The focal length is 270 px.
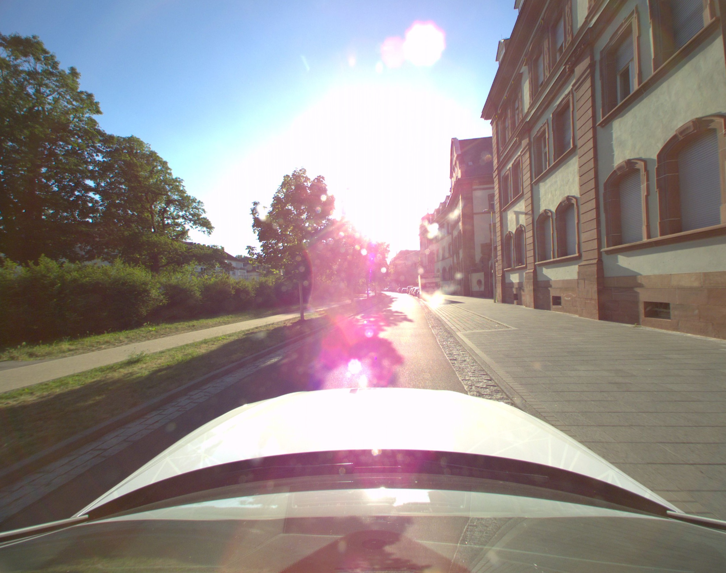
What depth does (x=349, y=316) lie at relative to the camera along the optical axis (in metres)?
15.8

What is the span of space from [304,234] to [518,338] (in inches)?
340

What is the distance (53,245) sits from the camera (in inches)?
1059

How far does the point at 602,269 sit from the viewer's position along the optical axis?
953 centimetres

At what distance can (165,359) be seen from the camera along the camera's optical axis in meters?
6.18

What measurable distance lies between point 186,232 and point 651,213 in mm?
54699

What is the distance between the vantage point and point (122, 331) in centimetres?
994

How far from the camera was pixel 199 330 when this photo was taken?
35.0ft

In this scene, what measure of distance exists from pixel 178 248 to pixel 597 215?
160 ft

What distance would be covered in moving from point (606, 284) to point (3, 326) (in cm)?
1816

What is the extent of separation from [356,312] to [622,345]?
14.2 m

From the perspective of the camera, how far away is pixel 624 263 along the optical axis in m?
8.57

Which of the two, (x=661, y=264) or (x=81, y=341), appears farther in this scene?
(x=81, y=341)

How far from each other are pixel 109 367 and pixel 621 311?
13760 millimetres

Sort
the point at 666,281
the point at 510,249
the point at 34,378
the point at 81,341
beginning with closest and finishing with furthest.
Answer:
1. the point at 34,378
2. the point at 666,281
3. the point at 81,341
4. the point at 510,249

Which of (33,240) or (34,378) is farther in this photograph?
(33,240)

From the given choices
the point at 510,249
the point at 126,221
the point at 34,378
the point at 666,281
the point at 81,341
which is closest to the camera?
the point at 34,378

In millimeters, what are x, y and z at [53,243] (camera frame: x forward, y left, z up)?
(26504, 30732, 4017)

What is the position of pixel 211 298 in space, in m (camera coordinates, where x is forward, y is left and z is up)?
(15.99, 9.22, -0.80)

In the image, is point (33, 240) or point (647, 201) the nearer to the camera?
point (647, 201)

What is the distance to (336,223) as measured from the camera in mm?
11719

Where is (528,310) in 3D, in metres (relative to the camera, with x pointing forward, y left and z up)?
(14.13, -8.35, -1.29)

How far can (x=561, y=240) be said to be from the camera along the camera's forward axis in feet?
40.4
